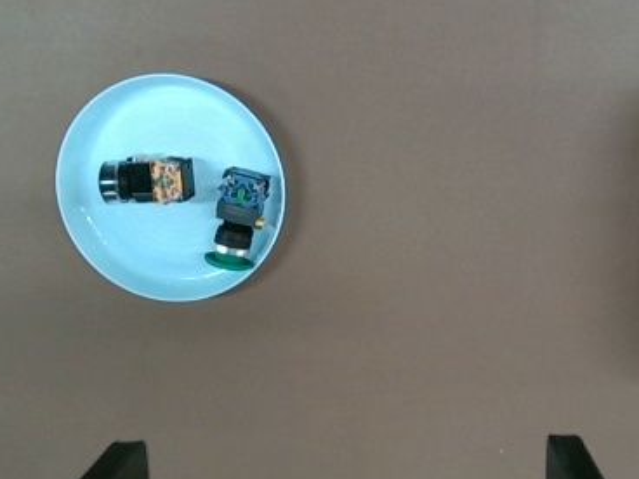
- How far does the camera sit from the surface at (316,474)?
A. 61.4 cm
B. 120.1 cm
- A. 61.4 cm
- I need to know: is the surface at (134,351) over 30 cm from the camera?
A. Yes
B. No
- A. Yes
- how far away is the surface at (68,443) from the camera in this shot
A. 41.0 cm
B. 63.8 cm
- B. 63.8 cm
